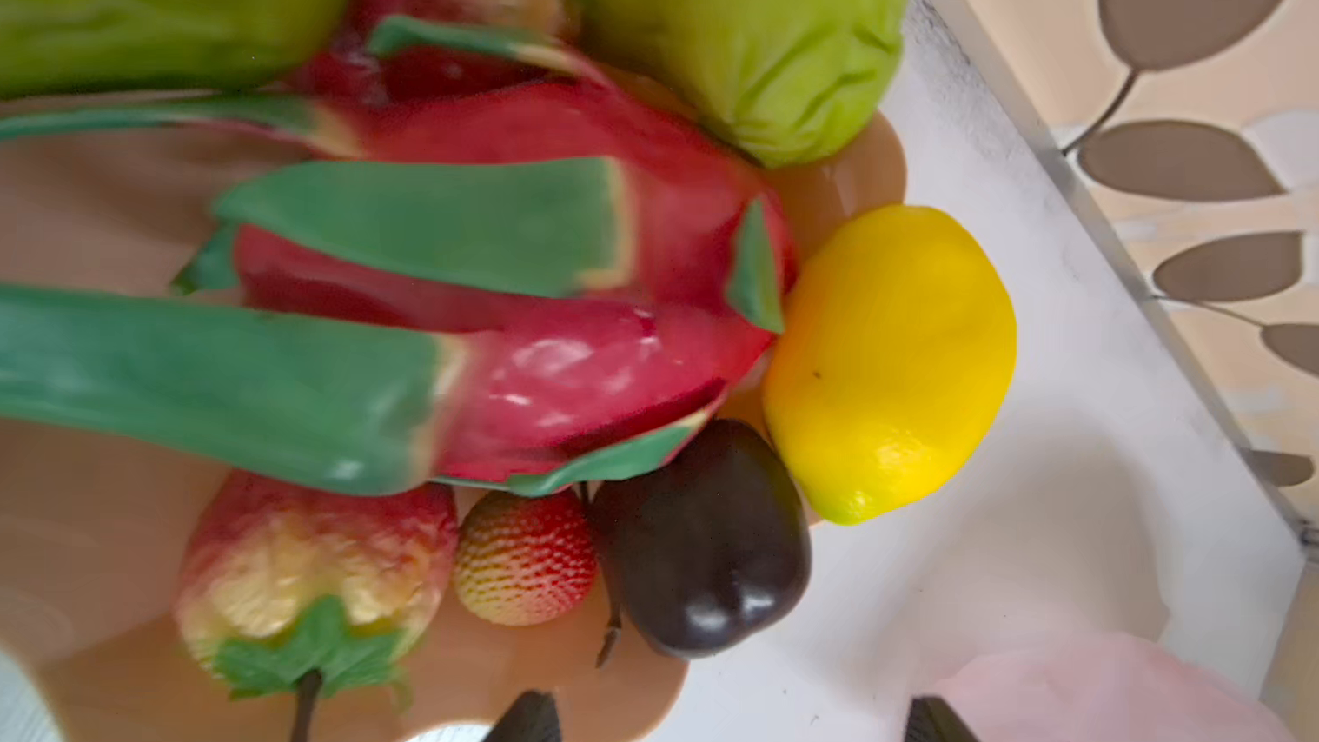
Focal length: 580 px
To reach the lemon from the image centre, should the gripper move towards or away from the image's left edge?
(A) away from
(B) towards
A

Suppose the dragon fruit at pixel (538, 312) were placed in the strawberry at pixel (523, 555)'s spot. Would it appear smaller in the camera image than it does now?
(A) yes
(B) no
A

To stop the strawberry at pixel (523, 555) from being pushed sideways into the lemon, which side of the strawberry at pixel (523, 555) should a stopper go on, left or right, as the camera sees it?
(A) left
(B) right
B

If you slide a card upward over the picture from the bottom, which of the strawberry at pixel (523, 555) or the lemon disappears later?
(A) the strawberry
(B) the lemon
B

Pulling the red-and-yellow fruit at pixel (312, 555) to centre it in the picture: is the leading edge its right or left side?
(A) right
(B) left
A

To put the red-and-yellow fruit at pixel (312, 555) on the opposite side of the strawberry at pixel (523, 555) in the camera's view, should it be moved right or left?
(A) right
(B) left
A

